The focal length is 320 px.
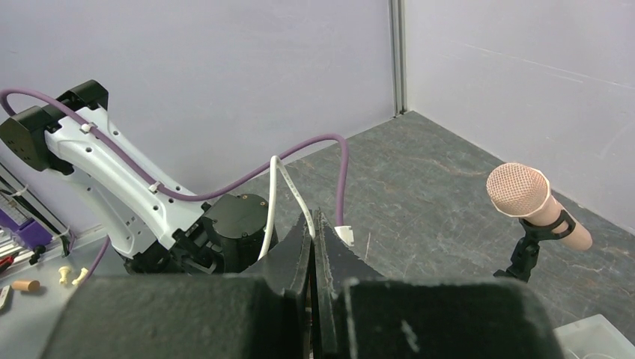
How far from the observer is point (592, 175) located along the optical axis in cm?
57.9

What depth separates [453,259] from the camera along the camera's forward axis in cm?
58.2

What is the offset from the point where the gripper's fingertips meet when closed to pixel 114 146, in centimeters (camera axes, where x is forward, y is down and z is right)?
(20.7, -5.5, -22.3)

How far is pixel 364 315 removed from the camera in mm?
31

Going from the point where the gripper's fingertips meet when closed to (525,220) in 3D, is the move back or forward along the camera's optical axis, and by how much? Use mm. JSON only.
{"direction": "forward", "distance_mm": 194}

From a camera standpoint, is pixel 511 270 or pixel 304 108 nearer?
pixel 511 270

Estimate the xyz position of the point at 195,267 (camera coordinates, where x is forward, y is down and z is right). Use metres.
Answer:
(0.358, 0.097, -0.134)

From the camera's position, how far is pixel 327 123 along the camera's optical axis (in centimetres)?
99.0

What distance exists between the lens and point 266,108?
2.899 ft

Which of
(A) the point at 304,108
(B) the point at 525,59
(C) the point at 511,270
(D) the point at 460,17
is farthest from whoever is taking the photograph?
(A) the point at 304,108

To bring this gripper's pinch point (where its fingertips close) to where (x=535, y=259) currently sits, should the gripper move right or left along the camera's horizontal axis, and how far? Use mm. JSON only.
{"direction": "right", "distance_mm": 256}

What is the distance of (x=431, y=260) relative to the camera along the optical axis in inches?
23.19

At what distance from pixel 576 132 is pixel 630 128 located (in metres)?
0.08

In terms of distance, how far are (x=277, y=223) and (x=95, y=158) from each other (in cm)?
43.9

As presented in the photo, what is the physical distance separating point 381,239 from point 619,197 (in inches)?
16.25

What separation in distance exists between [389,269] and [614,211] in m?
0.41

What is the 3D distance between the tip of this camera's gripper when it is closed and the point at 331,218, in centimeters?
57.7

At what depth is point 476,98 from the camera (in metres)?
0.76

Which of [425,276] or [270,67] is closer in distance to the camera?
[425,276]

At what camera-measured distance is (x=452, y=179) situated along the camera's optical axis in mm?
738

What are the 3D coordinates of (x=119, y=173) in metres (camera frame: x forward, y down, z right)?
(0.353, -0.008, -0.216)

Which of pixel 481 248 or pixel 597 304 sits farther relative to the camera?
pixel 481 248

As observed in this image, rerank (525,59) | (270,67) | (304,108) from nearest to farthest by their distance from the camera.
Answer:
(525,59)
(270,67)
(304,108)

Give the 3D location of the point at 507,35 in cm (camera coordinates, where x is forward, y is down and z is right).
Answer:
(62.1, -28.0, 37.1)

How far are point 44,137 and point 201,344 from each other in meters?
0.44

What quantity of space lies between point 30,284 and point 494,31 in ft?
3.71

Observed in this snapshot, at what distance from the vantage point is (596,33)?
48.9 centimetres
